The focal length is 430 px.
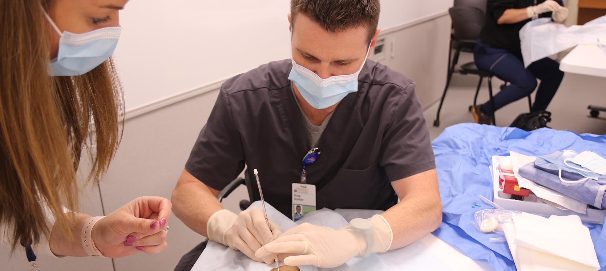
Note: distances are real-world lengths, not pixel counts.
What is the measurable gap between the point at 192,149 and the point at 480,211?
0.85 metres

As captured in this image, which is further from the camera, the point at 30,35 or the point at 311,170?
the point at 311,170

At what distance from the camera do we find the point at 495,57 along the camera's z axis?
317 centimetres

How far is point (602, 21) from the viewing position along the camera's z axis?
2.71 meters

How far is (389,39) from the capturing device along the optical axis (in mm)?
3067

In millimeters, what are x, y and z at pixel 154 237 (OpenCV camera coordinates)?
(-348, 240, 1000)

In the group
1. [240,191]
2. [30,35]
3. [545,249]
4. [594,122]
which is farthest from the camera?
[594,122]

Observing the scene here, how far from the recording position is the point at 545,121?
8.35 ft

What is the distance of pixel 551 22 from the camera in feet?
9.77

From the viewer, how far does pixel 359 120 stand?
1.29 meters

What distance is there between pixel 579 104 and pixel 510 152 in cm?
335

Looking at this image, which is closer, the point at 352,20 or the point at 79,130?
the point at 79,130

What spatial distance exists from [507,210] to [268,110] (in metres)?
0.73

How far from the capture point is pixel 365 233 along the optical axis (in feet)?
3.17

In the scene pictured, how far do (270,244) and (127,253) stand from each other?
0.38 metres

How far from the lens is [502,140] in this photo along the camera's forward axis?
1.55m

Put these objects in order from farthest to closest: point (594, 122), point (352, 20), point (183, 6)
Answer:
point (594, 122) → point (183, 6) → point (352, 20)

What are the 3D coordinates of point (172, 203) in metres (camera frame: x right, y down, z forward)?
(-0.40, 0.21, 1.30)

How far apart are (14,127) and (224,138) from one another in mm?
657

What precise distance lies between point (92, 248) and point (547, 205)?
116 cm

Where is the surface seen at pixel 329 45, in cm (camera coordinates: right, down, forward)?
(7, -24, 113)

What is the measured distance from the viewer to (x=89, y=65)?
0.86m

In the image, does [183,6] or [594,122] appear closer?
[183,6]
